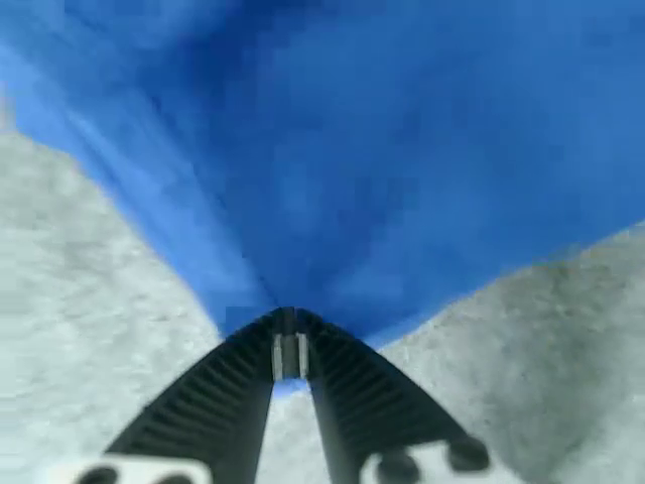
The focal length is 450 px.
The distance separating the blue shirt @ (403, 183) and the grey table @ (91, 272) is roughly 11.4 cm.
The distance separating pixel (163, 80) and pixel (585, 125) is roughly 13.2 cm.
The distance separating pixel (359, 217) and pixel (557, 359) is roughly 11.3 cm.
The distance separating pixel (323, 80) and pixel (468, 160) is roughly 5.2 cm.
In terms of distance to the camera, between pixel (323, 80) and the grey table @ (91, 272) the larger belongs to the grey table @ (91, 272).
